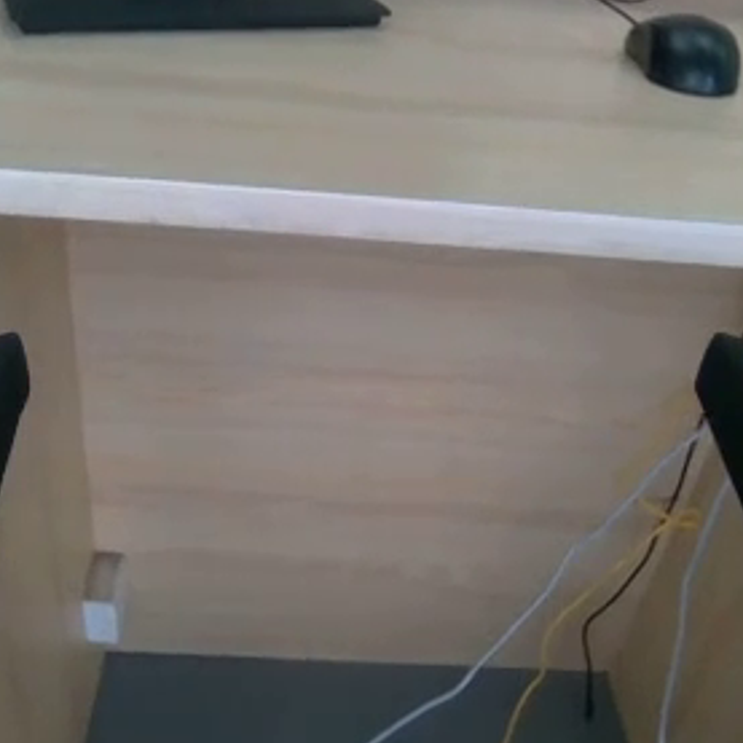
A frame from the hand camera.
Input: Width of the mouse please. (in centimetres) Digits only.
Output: 6.0
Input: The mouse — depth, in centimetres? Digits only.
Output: 48.7
